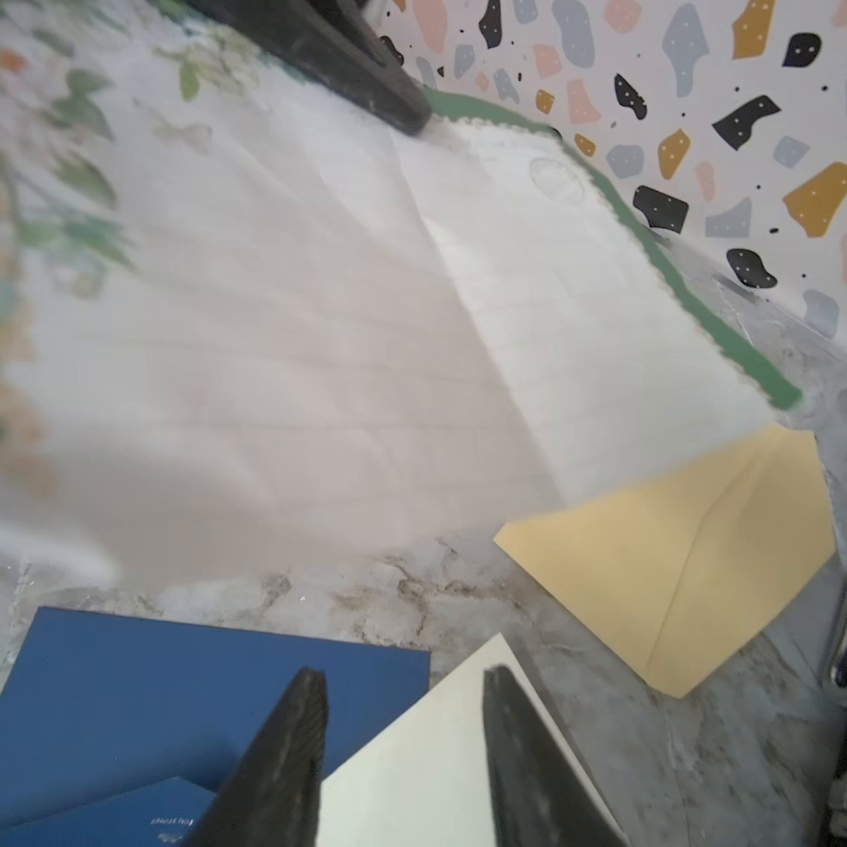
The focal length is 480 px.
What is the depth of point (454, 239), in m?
0.114
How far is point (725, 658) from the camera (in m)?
0.254
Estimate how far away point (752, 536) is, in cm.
29.9
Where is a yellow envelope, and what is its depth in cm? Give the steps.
Position in the image: (677, 562)
Edge pixels: (577, 616), (831, 521)
Size in the image = √((831 − 577)² + (616 − 521)²) = 271 px
Physical size ≈ 15.5 cm
Distance from the camera = focal length × physical size ÷ size in the image = 480 × 15.5 ÷ 271 = 27.5 cm
